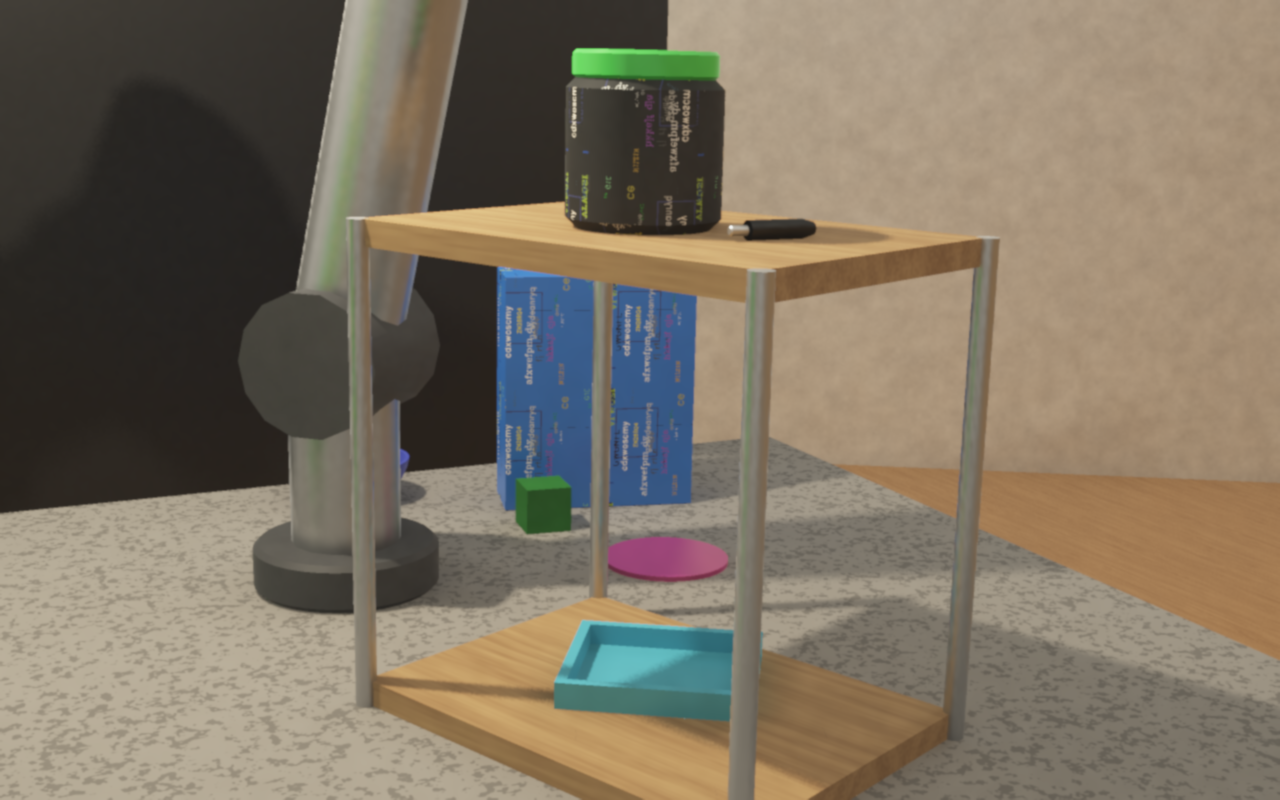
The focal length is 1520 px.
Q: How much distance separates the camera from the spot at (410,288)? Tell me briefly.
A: Looks like 1078 millimeters.
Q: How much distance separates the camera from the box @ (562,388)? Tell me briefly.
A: Looks like 1306 millimeters.
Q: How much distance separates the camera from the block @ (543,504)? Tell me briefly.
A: Looks like 1254 millimeters.
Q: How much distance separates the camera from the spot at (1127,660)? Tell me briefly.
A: Looks like 1015 millimeters.
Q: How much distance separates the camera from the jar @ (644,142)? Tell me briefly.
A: Looks like 786 millimeters.
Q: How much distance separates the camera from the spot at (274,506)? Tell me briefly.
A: Looks like 1318 millimeters.
